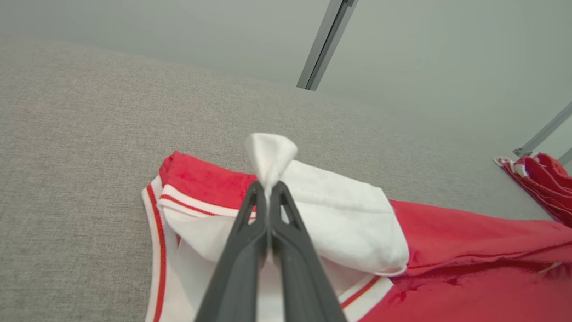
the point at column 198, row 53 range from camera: 595mm
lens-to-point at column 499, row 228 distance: 258mm
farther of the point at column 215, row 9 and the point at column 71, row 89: the point at column 215, row 9
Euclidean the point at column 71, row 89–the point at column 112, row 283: 204mm
